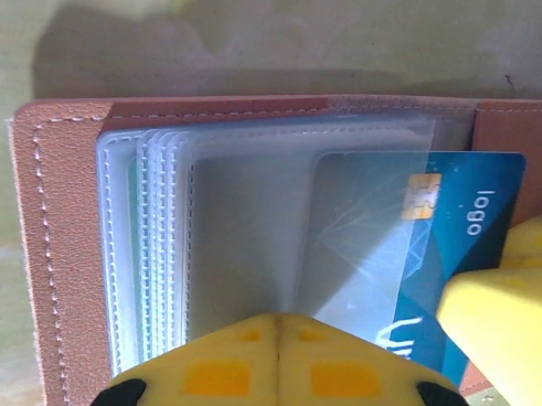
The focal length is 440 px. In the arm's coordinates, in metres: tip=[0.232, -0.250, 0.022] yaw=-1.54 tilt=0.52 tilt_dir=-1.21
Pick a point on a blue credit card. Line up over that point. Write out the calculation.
Blue credit card: at (454, 206)
Going straight down, the gripper lands at: (278, 309)
Gap right in the image ≈ 0.043 m
Gap up in the image ≈ 0.019 m
Image right, in the arm's axes = (cos(yaw), sin(yaw)) = (cos(-1.54), sin(-1.54)) = (0.031, -1.000)
Image up, in the arm's axes = (-sin(yaw), cos(yaw)) = (1.000, 0.031)
Move = gap right × image right + gap up × image up = 0.043 × (0.031, -1.000) + 0.019 × (1.000, 0.031) = (0.020, -0.042) m
Goal = tip + move = (0.232, -0.250) + (0.020, -0.042) = (0.252, -0.292) m
Length of the move = √(0.020² + (-0.042)²) = 0.047 m
Lined up already (within 0.02 m)? 0.047 ≥ 0.02, so no
